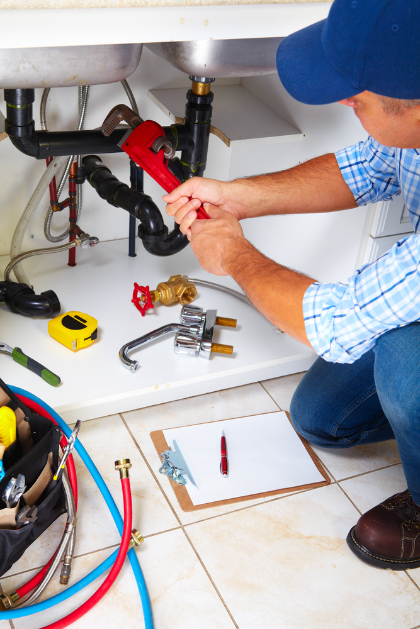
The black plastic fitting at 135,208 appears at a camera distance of 1.78 meters.
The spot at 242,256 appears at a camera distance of 1.42 meters.
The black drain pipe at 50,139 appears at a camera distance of 1.65 meters.
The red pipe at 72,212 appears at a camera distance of 1.97 meters.
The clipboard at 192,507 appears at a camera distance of 1.56 meters.
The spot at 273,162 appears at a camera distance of 1.98 meters.
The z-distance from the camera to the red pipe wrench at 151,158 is 1.65 meters.
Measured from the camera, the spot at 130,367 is 1.73 meters away.
